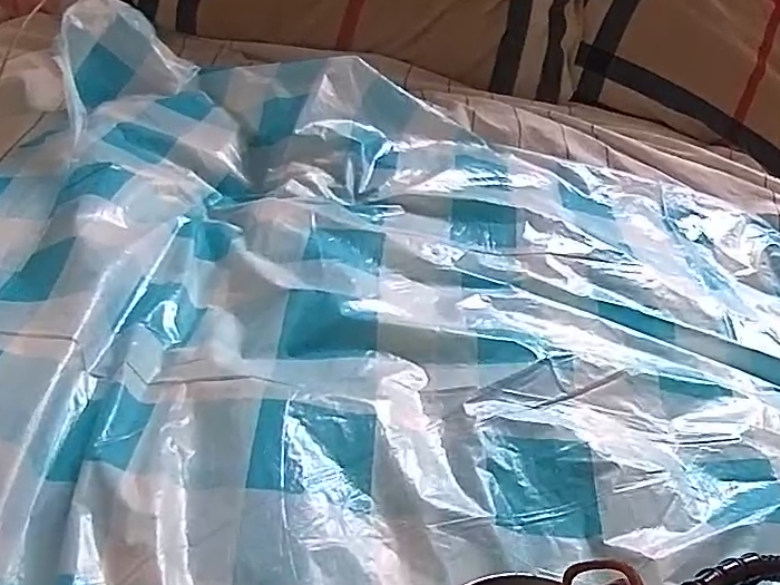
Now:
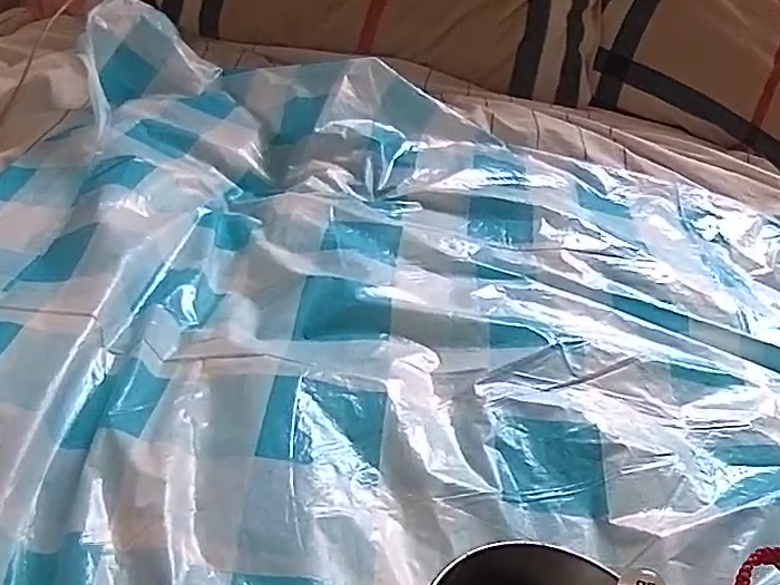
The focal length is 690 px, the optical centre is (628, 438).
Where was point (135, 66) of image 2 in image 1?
[111, 67]
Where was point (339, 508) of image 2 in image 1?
[333, 539]
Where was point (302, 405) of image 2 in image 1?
[291, 430]
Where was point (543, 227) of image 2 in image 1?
[526, 231]
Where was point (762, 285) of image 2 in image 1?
[747, 287]
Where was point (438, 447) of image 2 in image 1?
[430, 471]
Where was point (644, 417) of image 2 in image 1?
[634, 432]
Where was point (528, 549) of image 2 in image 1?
[523, 582]
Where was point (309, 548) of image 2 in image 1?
[304, 583]
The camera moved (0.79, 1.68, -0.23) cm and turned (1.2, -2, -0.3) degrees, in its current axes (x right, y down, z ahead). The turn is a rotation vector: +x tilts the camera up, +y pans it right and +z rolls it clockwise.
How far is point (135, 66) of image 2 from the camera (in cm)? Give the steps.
Match in image 1: (111, 67)
Lens distortion: too large to triangulate
Estimated depth: about 47.1 cm
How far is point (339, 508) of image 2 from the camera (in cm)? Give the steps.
Match in image 1: (333, 539)
Lens distortion: too large to triangulate
Estimated depth: about 26.4 cm
